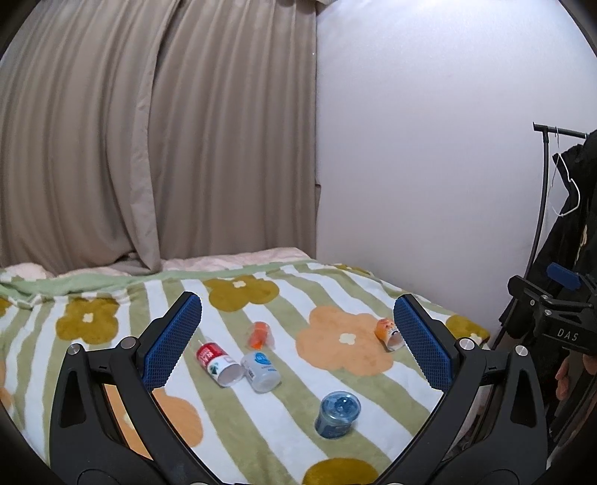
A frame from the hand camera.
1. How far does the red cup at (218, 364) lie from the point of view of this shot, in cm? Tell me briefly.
Measured from the camera, the red cup at (218, 364) is 39.4cm away.
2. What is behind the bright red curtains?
The curtains are greyish beige, not red, and they're closed, so what's behind them can't be seen.
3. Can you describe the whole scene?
A bed with a striped, flowered cover has several small cup-like or can-like items scattered on it, with a two-jawed gripper in the foreground. Behind the bed are long closed curtains and a plain pale wall. On the right, dark clothing hangs from a black rack, and part of another gripper-like device is visible near a hand.
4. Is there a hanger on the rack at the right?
Yes, a white hanger is on the rack.
